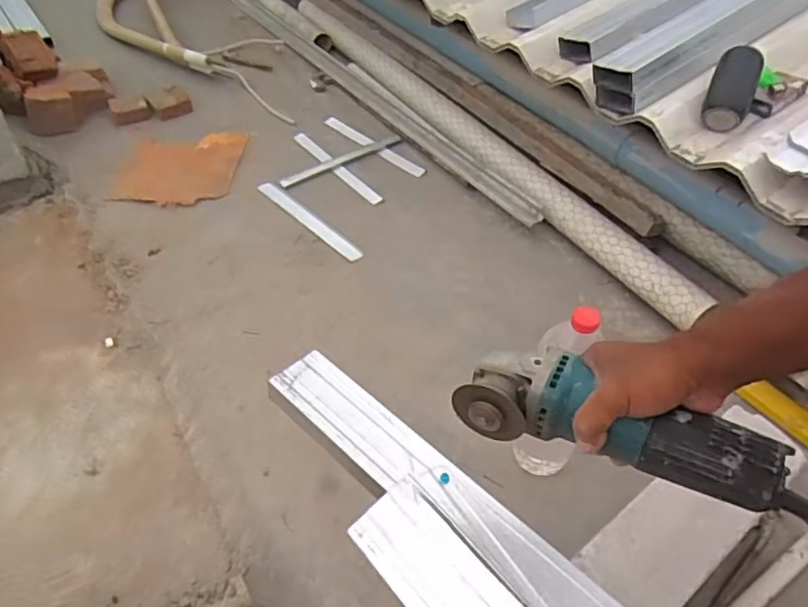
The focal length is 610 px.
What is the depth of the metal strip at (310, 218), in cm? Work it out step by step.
Endpoints: (262, 184), (359, 259)
Real size ~ 26.3 cm
Apparent size = sqrt((359 - 262)**2 + (259 - 184)**2) = 123 px
Distance = focal length * real size / apparent size = 610 * 26.3 / 123 = 130.4 cm
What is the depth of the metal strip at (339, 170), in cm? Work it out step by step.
Endpoints: (295, 134), (379, 203)
Real size ~ 25.4 cm
Apparent size = sqrt((379 - 295)**2 + (203 - 134)**2) = 109 px
Distance = focal length * real size / apparent size = 610 * 25.4 / 109 = 142.1 cm
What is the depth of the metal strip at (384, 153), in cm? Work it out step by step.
Endpoints: (326, 119), (423, 175)
Real size ~ 27.4 cm
Apparent size = sqrt((423 - 326)**2 + (175 - 119)**2) = 112 px
Distance = focal length * real size / apparent size = 610 * 27.4 / 112 = 149.2 cm
